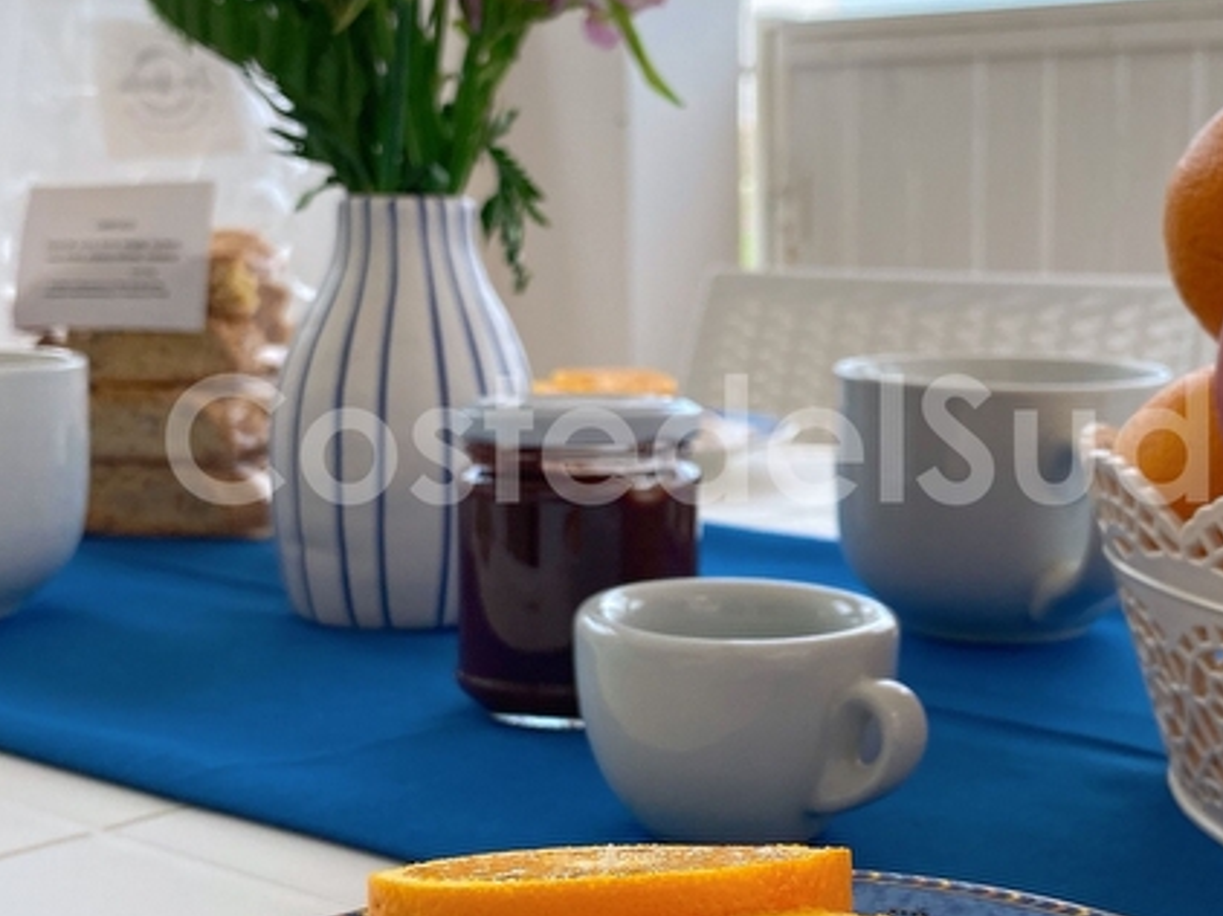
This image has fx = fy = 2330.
How wide does the hand have to open to take the white ceramic vase near [386, 413]?
7.1 centimeters

Which object lies further away from the lens, the bag of biscuits near [157, 256] or the flower bouquet near [389, 36]?
the bag of biscuits

how long the white ceramic vase near [386, 413] in real life
12.7 centimeters

